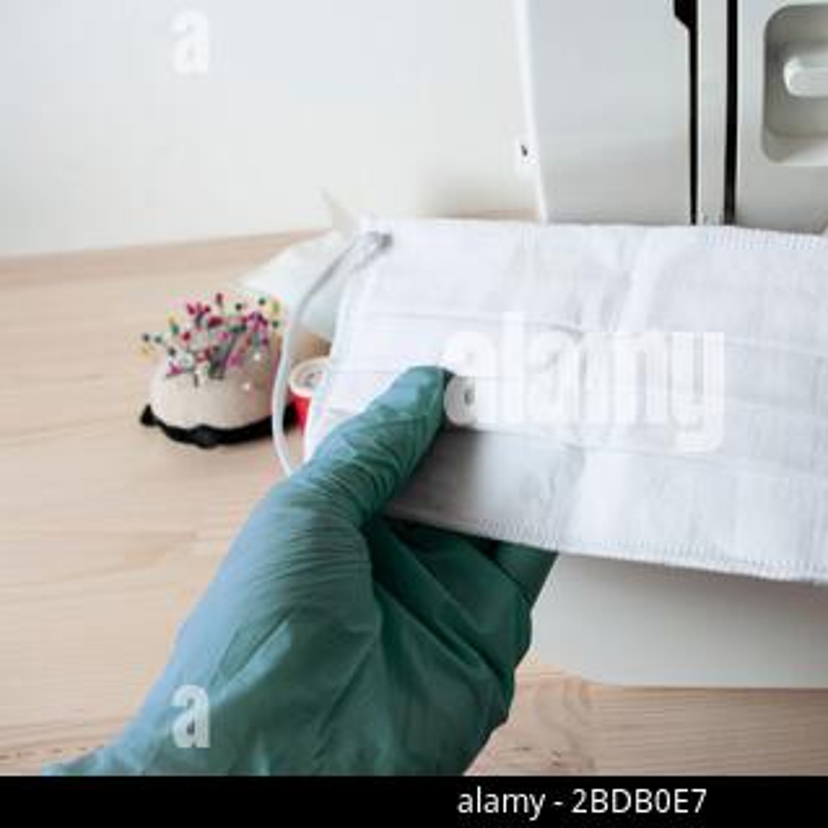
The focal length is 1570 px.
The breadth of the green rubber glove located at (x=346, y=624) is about 3.2 inches.
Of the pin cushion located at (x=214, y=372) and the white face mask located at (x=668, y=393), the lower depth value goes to the white face mask.
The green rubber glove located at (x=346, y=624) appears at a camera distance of 15.0 inches.
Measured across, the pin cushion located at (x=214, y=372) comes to 2.4 inches.
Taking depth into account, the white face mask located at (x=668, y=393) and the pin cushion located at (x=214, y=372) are 8.9 inches apart.
